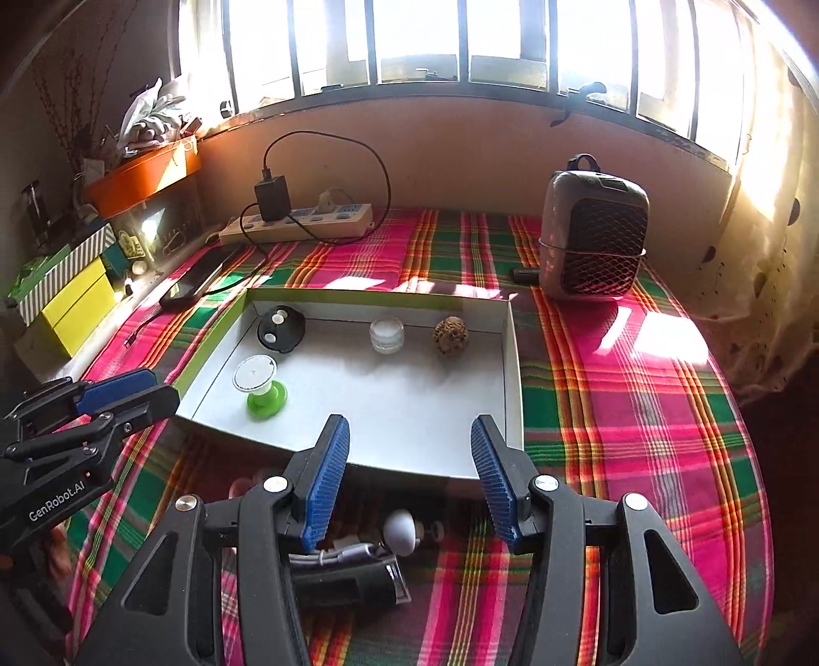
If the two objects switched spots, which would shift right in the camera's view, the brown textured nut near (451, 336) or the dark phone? The dark phone.
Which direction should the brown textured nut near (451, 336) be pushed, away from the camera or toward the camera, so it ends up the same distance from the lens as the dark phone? Away from the camera.
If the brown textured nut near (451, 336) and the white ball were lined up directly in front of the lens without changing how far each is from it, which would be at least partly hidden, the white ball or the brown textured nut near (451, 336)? The brown textured nut.
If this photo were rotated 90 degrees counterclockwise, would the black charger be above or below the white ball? Below.
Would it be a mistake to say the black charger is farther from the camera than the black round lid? No.
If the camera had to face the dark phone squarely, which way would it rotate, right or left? Left.
